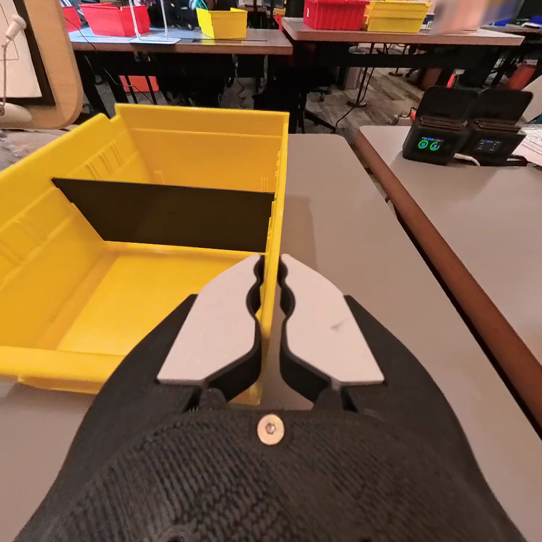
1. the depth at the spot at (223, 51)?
116 centimeters.
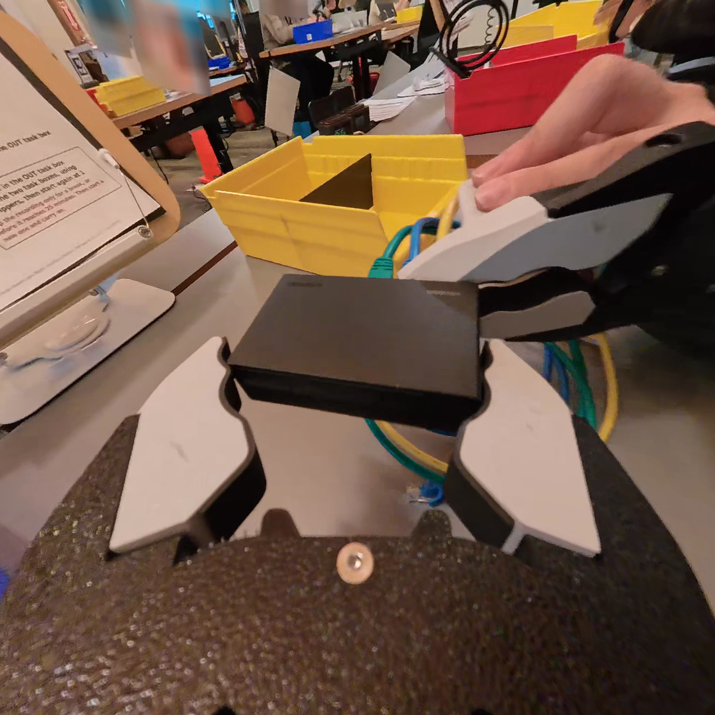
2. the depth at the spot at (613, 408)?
22 centimeters.
